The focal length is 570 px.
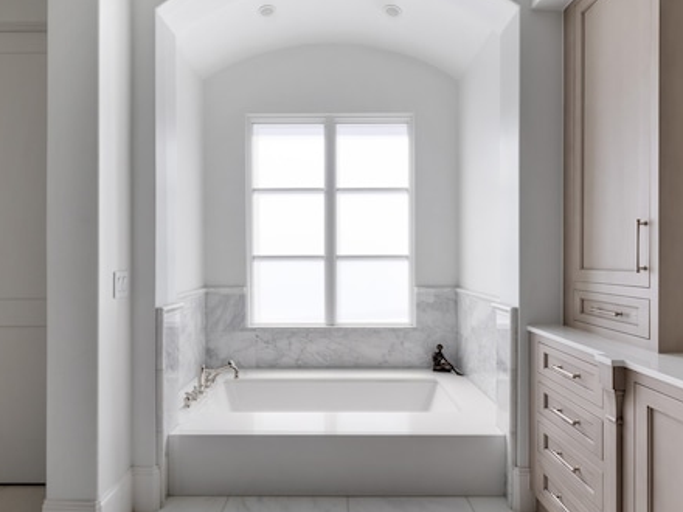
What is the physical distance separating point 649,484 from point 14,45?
10.7 ft

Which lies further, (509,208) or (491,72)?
(491,72)

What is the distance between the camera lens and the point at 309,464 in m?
2.76

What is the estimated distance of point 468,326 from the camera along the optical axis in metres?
3.71

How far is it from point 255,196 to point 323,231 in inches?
21.8

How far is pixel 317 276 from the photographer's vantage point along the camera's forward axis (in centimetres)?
414

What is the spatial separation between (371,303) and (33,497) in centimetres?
233

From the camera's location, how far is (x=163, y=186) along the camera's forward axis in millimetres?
2732

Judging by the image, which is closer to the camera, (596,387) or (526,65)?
(596,387)

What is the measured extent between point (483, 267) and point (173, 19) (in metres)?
2.16

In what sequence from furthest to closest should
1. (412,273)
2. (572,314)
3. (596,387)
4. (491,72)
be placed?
(412,273) > (491,72) > (572,314) > (596,387)

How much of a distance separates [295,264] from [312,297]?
0.26 meters

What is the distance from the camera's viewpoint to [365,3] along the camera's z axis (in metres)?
3.33

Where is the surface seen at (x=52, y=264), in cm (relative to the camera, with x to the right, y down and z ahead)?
(-116, 3, 229)

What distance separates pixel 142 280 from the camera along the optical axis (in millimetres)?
2637

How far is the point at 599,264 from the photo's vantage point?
2.33 metres

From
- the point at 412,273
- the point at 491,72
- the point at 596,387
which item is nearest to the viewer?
the point at 596,387

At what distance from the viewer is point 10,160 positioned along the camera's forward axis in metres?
2.84

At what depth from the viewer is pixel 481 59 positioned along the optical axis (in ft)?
11.2

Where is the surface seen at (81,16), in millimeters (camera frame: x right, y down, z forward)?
(-1041, -961, 2283)

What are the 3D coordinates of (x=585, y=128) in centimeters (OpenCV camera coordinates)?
(104, -55, 245)

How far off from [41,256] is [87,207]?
0.76 m
